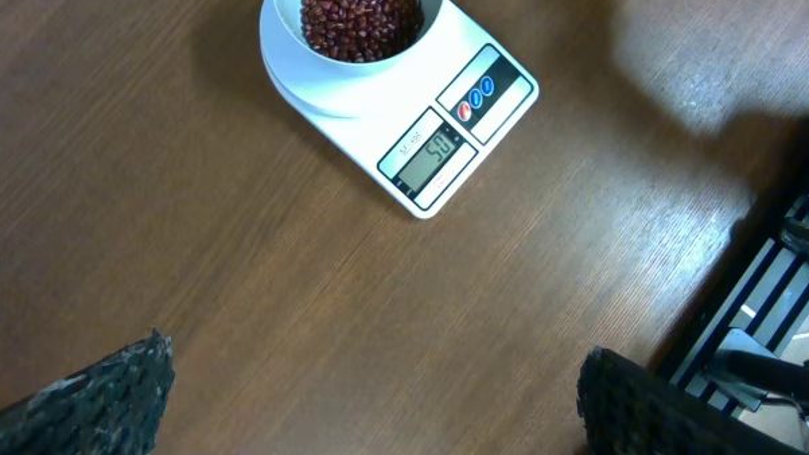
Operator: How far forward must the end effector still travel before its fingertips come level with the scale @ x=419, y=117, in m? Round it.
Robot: approximately 0.28 m
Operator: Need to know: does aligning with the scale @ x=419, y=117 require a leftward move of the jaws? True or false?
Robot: false
